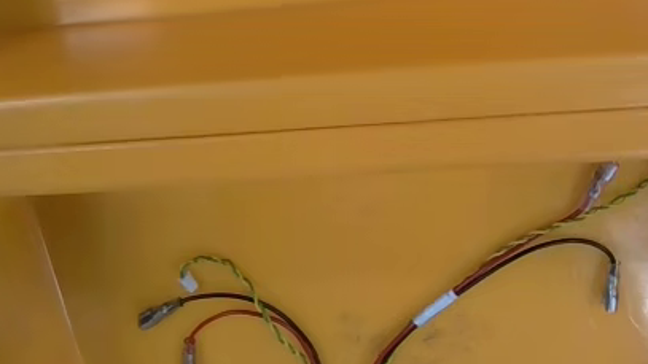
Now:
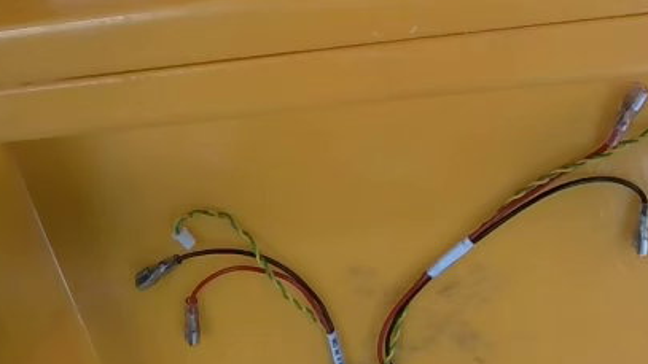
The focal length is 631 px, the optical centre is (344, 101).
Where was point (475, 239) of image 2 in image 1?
[458, 291]
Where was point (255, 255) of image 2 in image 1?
[254, 300]
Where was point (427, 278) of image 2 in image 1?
[413, 327]
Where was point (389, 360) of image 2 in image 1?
out of view
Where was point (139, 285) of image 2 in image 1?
[141, 325]
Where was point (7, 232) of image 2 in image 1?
[21, 272]
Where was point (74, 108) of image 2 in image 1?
[113, 168]
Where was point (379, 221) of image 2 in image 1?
[371, 272]
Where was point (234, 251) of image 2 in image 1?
[234, 296]
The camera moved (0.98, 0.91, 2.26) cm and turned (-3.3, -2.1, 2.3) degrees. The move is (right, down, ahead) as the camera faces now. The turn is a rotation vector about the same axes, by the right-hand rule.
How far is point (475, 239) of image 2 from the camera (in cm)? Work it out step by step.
Same point in image 1: (458, 291)
Lens distortion: small
Without the rotation = (458, 291) rotated by (3.3, 2.1, -2.3) degrees = (487, 248)
Disparity in x = 487 − 475 = 12 px
Pixels from centre = 487 − 344 = 143 px
Depth = (focal length × move right − pixels from centre × move ahead) / disparity = (631 × 0.98 − 143 × 2.26) / 12 = (618.38 − 323.18) / 12 = 295.2 / 12 = 24.6 cm
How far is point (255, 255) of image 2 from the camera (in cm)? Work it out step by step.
Same point in image 1: (254, 300)
Lens distortion: small
Without the rotation = (254, 300) rotated by (3.3, 2.1, -2.3) degrees = (286, 263)
Disparity in x = 286 − 255 = 31 px
Pixels from centre = 286 − 344 = -58 px
Depth = (focal length × move right − pixels from centre × move ahead) / disparity = (631 × 0.98 − (-58) × 2.26) / 31 = (618.38 − (-131.08)) / 31 = 749.46 / 31 = 24.2 cm
